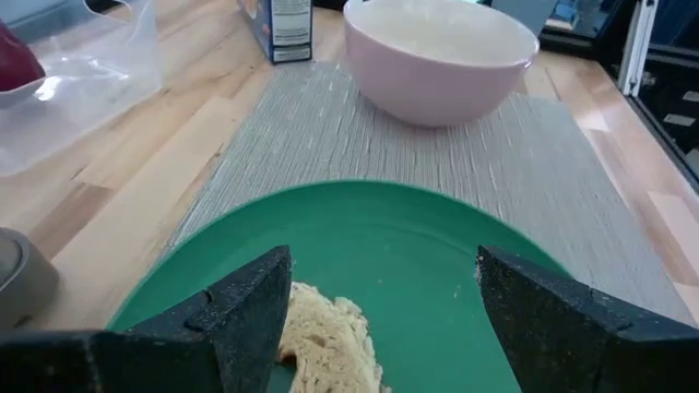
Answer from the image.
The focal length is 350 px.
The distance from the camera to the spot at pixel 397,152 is 13.0 inches.
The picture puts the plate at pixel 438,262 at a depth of 9.2 inches.
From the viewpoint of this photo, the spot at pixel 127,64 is 12.3 inches away.
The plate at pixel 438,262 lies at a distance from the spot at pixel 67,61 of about 16.7 inches.
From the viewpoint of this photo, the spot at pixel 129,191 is 10.2 inches away.
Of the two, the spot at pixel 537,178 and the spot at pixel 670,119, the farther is the spot at pixel 670,119.
